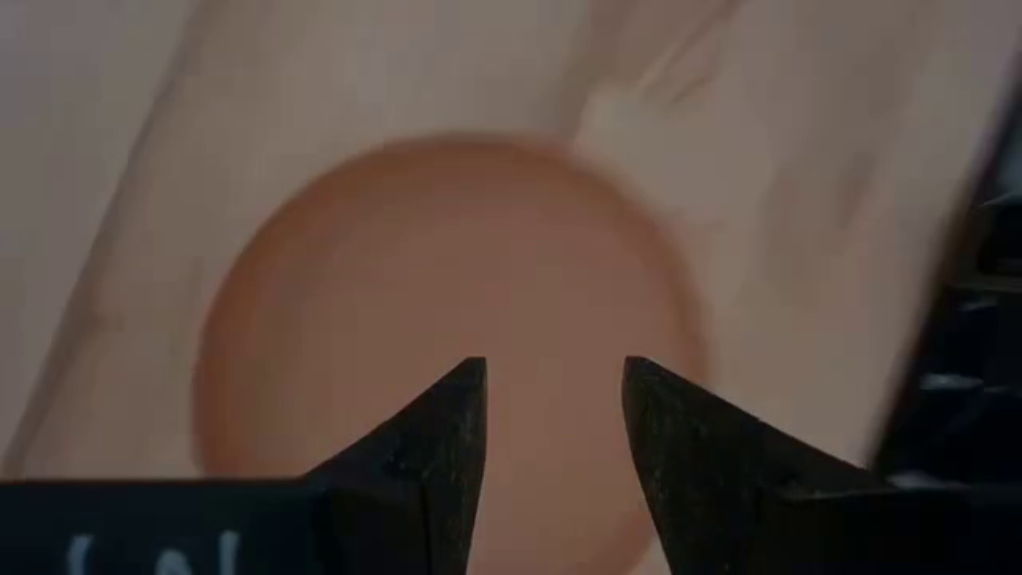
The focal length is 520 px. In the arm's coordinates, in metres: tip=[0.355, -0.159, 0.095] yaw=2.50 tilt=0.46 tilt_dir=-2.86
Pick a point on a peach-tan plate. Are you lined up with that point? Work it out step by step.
Peach-tan plate: pixel (447, 320)
Going straight down, the gripper lands at: (468, 343)
Gap right in the image ≈ -0.008 m
Gap up in the image ≈ 0.009 m
Image right, in the arm's axes = (cos(yaw), sin(yaw)) = (cos(2.50), sin(2.50)) = (-0.801, 0.598)
Image up, in the arm's axes = (-sin(yaw), cos(yaw)) = (-0.598, -0.801)
Move = gap right × image right + gap up × image up = -0.008 × (-0.801, 0.598) + 0.009 × (-0.598, -0.801) = (0.001, -0.012) m
New position = tip + move = (0.355, -0.159) + (0.001, -0.012) = (0.356, -0.171) m
Length of the move = √(0.001² + (-0.012)²) = 0.012 m
Lined up (within 0.02 m)? 0.012 < 0.02, so yes
